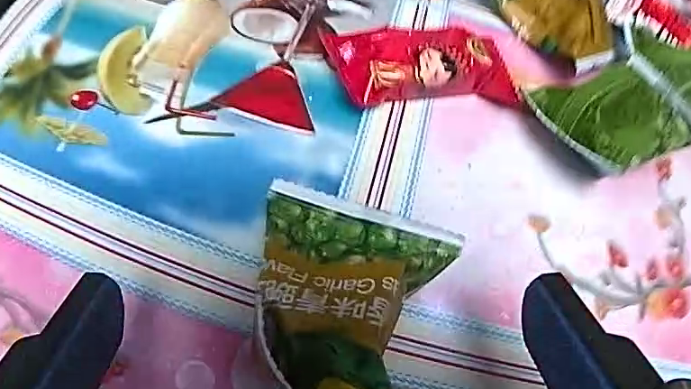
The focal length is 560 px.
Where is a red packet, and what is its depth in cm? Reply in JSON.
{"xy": [383, 65], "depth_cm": 18.1}
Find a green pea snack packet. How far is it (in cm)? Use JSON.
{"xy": [338, 264], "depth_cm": 12.9}
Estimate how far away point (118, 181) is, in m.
0.158
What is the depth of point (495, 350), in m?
0.143
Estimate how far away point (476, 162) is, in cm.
18.2
